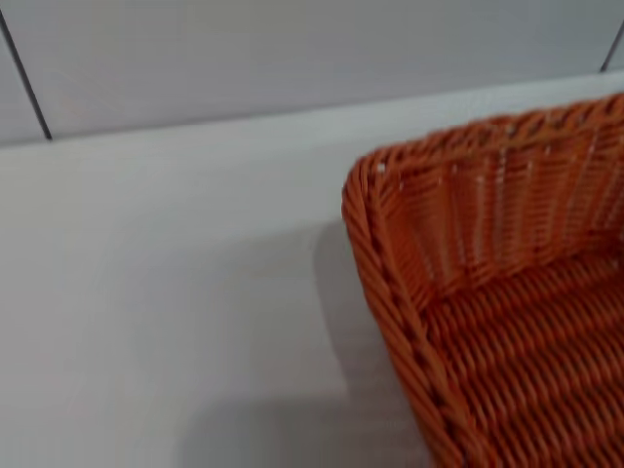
distance from camera to the surface at column 54, row 149 in inches? Digits only.
15.6
Can you tell if the surface at column 597, row 339 is closer to the camera than the surface at column 303, row 168? Write 1 for yes and 0 for no.
1
The surface at column 343, row 272 or the surface at column 298, row 135: which one is nearer the camera?
surface at column 343, row 272
the depth at the surface at column 498, row 294 in inches? Digits only.
12.6
What's the depth to the surface at column 223, row 355 in inches? Digits only.
11.9
How far is the surface at column 298, row 135 to the surface at column 597, row 339 in inches? Digits only.
8.8
